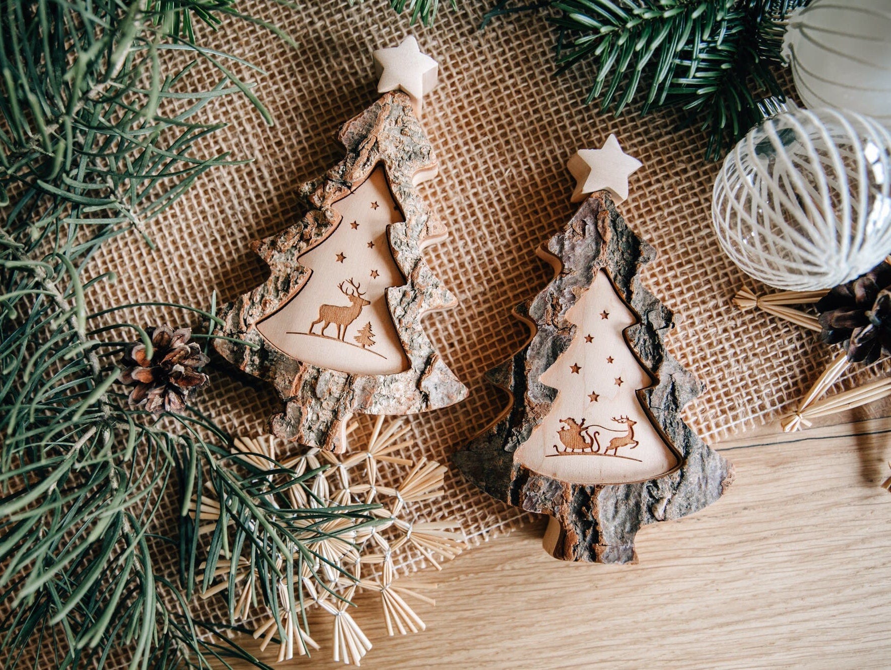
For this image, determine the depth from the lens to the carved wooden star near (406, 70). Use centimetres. 28.9 centimetres
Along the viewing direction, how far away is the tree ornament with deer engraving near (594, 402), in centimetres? 28.8 centimetres
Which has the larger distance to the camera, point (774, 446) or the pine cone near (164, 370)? point (774, 446)
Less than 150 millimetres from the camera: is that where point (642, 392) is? no
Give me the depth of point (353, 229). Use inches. 11.5 inches
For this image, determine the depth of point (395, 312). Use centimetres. 28.6 centimetres
